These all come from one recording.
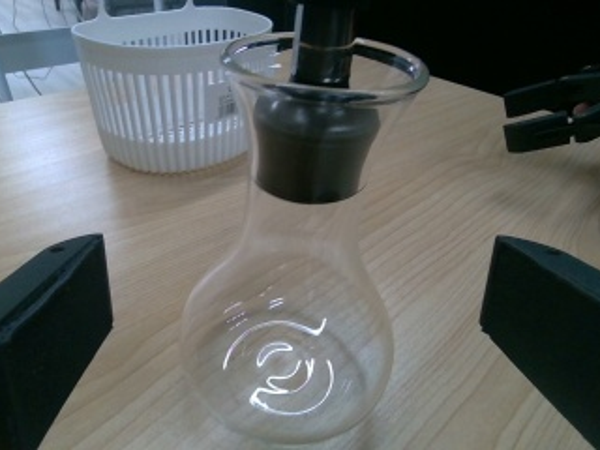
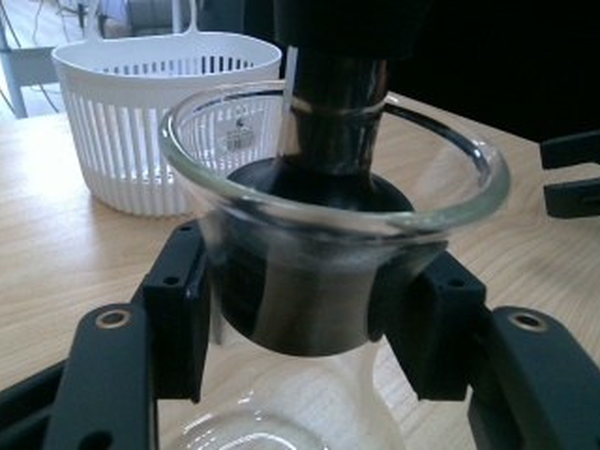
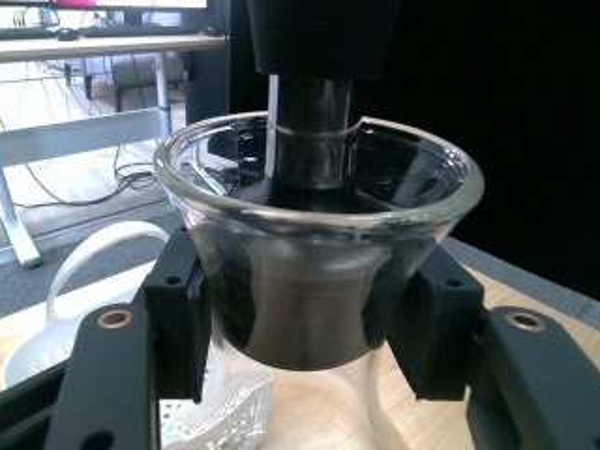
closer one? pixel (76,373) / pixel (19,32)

pixel (76,373)

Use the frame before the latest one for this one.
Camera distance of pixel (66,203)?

28.5 cm

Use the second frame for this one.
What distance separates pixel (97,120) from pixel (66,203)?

8.5 cm

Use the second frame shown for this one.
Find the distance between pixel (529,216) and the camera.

35.1 cm

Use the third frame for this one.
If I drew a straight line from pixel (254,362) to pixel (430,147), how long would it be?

5.7 cm

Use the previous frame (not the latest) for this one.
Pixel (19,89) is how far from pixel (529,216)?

185.5 cm

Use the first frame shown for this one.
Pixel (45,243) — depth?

24.7 cm

